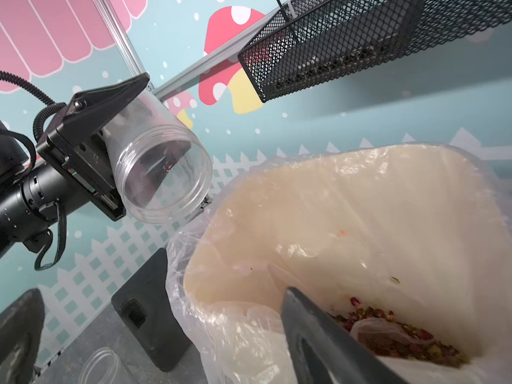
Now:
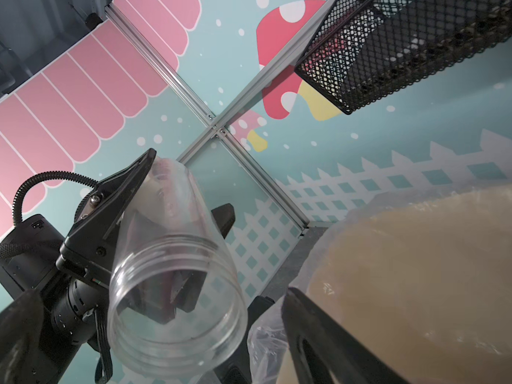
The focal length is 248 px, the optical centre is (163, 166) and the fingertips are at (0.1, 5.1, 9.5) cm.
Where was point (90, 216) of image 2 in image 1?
[82, 114]
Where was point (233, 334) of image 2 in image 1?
[197, 197]
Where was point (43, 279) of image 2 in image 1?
out of view
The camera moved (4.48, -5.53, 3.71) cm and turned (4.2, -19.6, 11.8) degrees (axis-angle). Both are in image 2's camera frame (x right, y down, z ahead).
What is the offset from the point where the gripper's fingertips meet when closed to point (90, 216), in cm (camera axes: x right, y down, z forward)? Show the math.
In image 1: (82, 114)
Lens distortion: small, but non-square pixels can throw off triangulation
Depth ≈ 17.7 cm
Right of the camera ≈ -5.2 cm
Down from the camera ≈ 3.3 cm
From the fingertips = (right, down, depth) - fingertips = (-5.2, 3.3, 17.7) - (0.1, 5.1, 9.5) = (-5.3, -1.8, 8.2) cm
Between the fingers? no
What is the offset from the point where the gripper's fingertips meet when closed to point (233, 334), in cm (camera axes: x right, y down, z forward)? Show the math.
In image 1: (197, 197)
Lens distortion: small
With the camera's turn undone = (197, 197) rotated by (-4.2, 19.6, -11.8) degrees = (301, 202)
Parallax in y = 202 - 334 = -132 px
Pixels from centre = 202 - 166 = 36 px
Depth = (focal length × move down - pixels from centre × move ahead) / parallax = (248 × (-5.53) - 36 × 3.71) / (-132) = (-1371.44 - 133.56) / (-132) = -1505 / (-132) = 11.4 cm
Right of the camera ≈ 3.2 cm
Down from the camera ≈ 7.2 cm
From the fingertips = (right, down, depth) - fingertips = (3.2, 7.2, 11.4) - (0.1, 5.1, 9.5) = (3.1, 2.1, 1.9) cm
Between the fingers? no
